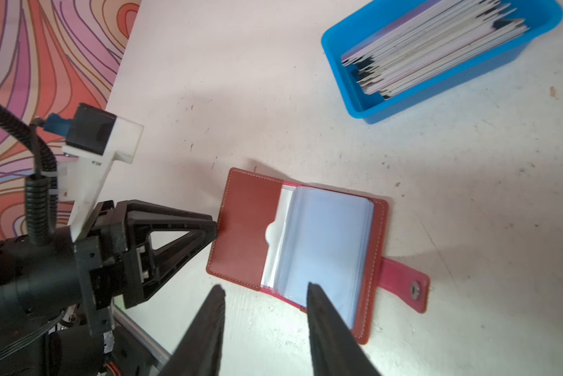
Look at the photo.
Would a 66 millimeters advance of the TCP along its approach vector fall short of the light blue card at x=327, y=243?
Yes.
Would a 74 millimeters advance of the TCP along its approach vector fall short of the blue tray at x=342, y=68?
Yes.
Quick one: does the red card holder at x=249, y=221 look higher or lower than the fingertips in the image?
Higher.
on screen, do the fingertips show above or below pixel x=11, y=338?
Above.
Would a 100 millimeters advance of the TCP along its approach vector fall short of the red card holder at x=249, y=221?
Yes.
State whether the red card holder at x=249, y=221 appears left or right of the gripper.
left
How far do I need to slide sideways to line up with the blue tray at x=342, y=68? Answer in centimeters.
right 7.5
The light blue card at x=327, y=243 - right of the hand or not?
Yes.
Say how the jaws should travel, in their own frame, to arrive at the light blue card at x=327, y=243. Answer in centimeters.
right 5.8, down 6.8, forward 9.4
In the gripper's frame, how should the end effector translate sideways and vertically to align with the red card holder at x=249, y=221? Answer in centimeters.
left 1.1, down 7.2
